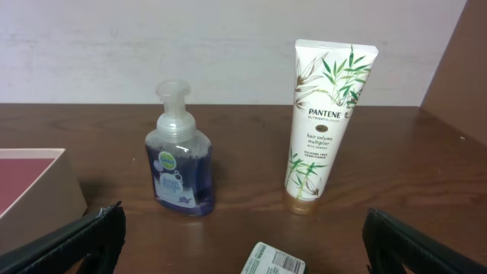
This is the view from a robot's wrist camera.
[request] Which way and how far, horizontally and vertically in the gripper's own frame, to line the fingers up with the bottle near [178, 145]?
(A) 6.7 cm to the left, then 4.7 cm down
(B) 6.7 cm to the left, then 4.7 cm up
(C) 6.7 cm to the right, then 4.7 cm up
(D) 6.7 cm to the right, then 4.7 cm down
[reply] A
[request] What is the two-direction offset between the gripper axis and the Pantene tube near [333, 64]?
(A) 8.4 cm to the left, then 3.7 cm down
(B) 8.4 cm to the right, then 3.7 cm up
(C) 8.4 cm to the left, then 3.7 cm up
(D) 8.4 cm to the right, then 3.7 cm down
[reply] B
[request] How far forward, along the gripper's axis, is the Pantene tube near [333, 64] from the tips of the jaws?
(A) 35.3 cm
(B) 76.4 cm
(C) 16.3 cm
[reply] C
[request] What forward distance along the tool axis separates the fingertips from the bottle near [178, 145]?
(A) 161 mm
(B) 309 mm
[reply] A
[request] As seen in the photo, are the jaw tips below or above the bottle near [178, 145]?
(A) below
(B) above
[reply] A
